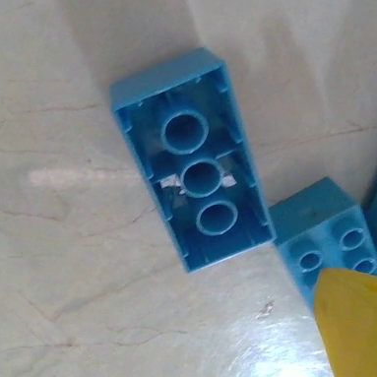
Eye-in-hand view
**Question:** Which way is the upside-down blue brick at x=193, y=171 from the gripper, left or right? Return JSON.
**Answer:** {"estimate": "right"}

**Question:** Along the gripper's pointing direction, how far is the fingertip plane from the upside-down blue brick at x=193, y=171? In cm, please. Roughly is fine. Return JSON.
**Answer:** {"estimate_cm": 3}

